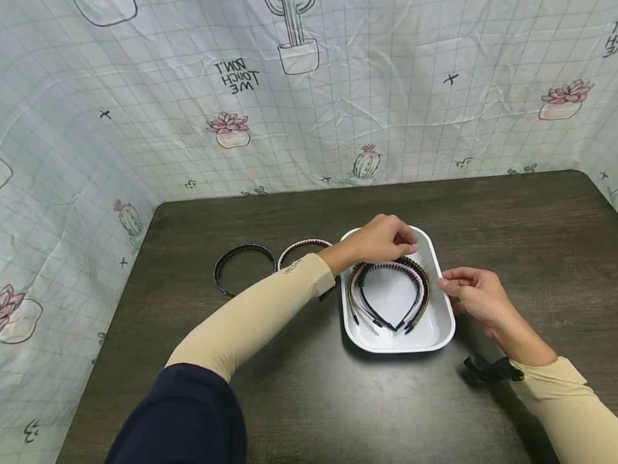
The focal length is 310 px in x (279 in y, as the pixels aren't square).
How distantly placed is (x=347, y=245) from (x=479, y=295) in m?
0.197

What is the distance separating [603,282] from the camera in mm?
520

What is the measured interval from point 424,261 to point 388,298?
0.331ft

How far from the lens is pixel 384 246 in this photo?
452 millimetres

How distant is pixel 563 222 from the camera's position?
597 mm

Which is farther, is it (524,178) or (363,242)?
(524,178)

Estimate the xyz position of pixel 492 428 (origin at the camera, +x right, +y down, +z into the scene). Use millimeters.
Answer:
(255, 302, 420)

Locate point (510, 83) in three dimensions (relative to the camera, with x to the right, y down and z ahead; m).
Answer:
(0.340, -0.277, 0.510)

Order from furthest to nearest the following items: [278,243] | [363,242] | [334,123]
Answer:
[278,243]
[334,123]
[363,242]

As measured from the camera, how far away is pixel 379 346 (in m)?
0.477

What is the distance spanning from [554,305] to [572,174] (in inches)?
14.61

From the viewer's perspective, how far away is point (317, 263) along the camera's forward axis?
0.422 meters

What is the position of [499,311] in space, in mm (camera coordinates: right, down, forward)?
(246, 114, 392)

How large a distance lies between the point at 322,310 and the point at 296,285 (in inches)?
7.20

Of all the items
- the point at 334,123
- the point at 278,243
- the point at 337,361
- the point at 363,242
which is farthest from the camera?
the point at 278,243

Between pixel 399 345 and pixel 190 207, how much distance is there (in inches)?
22.76

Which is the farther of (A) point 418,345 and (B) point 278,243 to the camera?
(B) point 278,243

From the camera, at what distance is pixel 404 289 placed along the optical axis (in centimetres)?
56.2

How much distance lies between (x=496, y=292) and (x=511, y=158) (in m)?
0.397

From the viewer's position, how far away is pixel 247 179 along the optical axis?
0.720 metres

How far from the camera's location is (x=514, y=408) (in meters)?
0.429

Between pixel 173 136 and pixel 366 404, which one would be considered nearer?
pixel 366 404

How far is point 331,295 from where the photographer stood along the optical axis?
566mm
